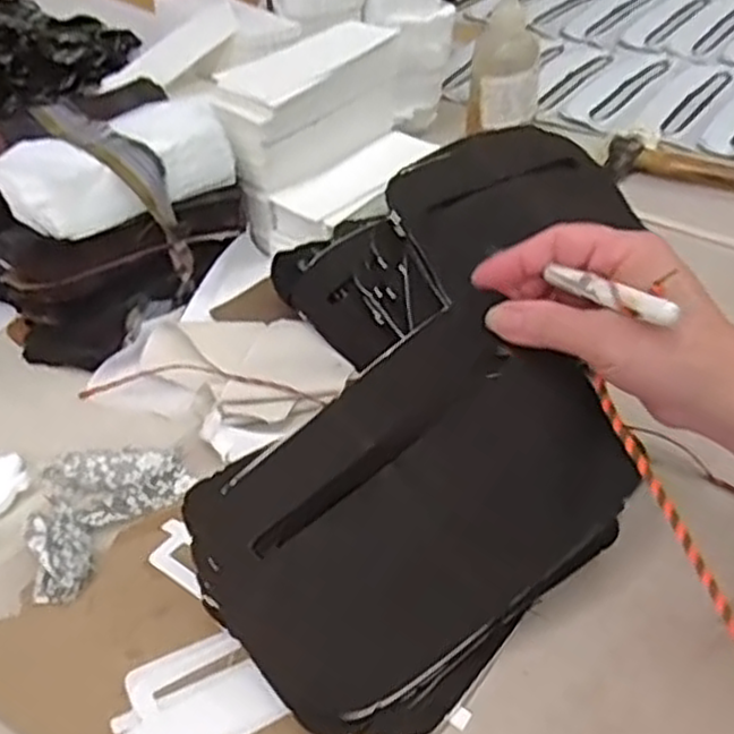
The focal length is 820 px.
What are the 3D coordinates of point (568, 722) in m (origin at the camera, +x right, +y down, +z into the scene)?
(0.088, 0.155, 0.346)

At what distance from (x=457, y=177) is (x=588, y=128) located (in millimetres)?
315

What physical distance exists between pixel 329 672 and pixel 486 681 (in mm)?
72

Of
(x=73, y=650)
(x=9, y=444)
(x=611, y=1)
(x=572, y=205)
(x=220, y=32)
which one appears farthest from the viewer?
(x=611, y=1)

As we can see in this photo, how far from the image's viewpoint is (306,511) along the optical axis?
39.4 centimetres

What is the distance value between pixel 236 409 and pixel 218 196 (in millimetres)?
185

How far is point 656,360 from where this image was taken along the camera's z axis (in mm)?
353

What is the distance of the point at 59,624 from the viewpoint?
15.91 inches

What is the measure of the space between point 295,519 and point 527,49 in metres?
0.53

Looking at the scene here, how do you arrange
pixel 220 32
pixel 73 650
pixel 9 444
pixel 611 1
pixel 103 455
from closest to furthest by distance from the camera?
pixel 73 650, pixel 103 455, pixel 9 444, pixel 220 32, pixel 611 1

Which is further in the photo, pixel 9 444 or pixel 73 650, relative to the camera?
pixel 9 444

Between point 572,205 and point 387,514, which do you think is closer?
point 387,514

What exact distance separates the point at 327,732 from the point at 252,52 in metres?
0.54

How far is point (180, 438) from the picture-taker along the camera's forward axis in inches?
19.79

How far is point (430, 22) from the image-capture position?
76.1 cm

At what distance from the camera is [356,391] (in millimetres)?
414

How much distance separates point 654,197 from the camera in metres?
0.70

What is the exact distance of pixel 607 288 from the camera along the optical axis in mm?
367

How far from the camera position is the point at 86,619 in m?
0.41

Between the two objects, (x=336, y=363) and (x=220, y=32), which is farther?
(x=220, y=32)

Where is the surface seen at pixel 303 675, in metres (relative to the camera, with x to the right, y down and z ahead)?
(-0.028, 0.136, 0.352)

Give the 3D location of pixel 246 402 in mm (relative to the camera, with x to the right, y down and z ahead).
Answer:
(-75, 23, 513)

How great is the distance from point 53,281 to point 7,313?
0.09 meters
